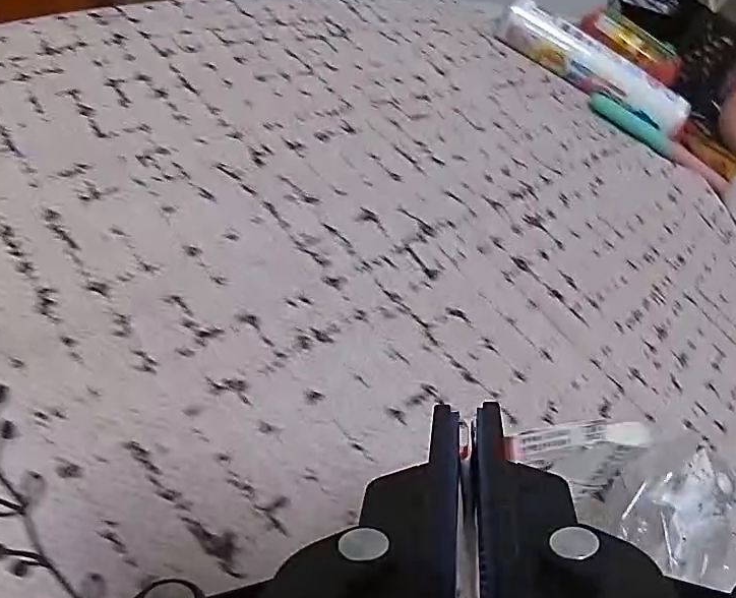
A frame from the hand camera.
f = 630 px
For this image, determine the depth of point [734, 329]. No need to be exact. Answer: ~37 cm
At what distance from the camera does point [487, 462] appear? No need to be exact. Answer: ~10 cm
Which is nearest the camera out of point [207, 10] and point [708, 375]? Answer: Point [708, 375]
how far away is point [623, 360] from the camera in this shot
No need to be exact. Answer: ~30 cm
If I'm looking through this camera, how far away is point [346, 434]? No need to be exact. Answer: ~22 cm
